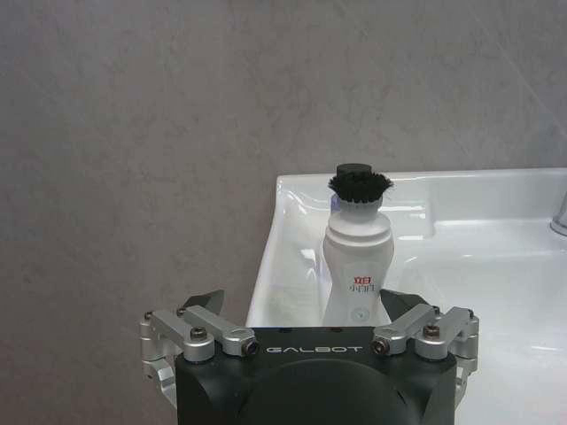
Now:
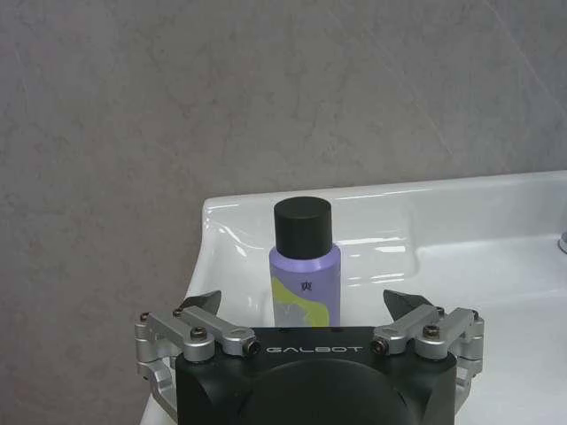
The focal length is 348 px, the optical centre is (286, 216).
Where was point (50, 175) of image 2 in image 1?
[171, 154]
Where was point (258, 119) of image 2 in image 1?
[320, 120]
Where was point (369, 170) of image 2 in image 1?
[401, 161]
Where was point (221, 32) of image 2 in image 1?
[299, 58]
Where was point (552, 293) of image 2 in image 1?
[534, 254]
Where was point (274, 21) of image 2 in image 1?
[337, 52]
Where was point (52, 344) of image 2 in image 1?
[152, 283]
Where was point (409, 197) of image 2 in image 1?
[430, 182]
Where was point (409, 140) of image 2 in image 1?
[432, 139]
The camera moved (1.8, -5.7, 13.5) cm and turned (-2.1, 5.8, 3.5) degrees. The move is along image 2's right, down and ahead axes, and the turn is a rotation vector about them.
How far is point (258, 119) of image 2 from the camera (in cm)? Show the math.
Match in image 1: (320, 120)
Lens distortion: small
Corrected for the turn = (320, 120) rotated by (2.1, -5.8, -3.5) degrees = (279, 106)
Shift in x = 279 − 258 = 21 px
Pixels from centre = 279 − 286 = -7 px
Depth = (focal length × move right − pixels from centre × move ahead) ÷ shift = (348 × 1.8 − (-7) × 13.5) ÷ 21 = (626.4 − (-94.5)) ÷ 21 = 720.9 ÷ 21 = 34.3 cm
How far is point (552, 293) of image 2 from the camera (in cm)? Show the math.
Match in image 1: (534, 254)
Lens distortion: small
Corrected for the turn = (534, 254) rotated by (2.1, -5.8, -3.5) degrees = (485, 226)
Shift in x = 485 − 552 = -67 px
Pixels from centre = 485 − 286 = 199 px
Depth = (focal length × move right − pixels from centre × move ahead) ÷ shift = (348 × 1.8 − 199 × 13.5) ÷ (-67) = (626.4 − 2686.5) ÷ (-67) = -2060.1 ÷ (-67) = 30.7 cm
